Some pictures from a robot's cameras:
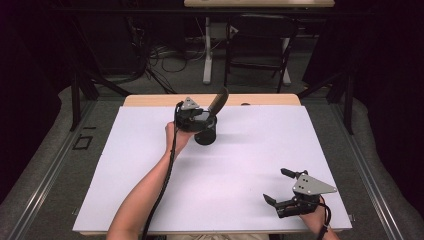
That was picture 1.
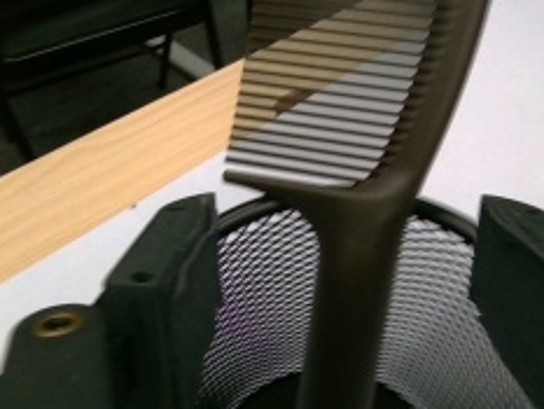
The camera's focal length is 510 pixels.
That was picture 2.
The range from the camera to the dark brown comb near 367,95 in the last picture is 9.3 centimeters.
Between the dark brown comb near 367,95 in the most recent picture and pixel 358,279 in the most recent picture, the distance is 3.4 centimeters.
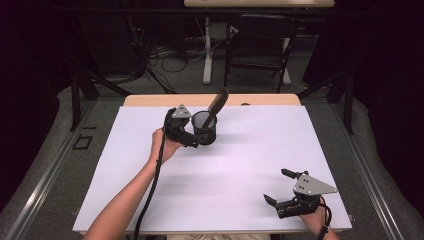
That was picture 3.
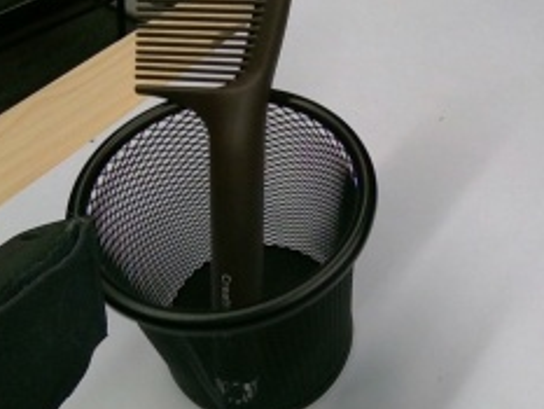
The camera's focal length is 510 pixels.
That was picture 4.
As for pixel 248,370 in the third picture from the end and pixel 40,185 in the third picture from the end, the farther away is pixel 40,185 in the third picture from the end.
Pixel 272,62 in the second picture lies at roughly 9.8 centimeters from the camera.
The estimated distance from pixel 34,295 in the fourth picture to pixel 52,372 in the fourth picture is 1.3 centimeters.
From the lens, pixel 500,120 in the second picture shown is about 30.5 centimeters away.
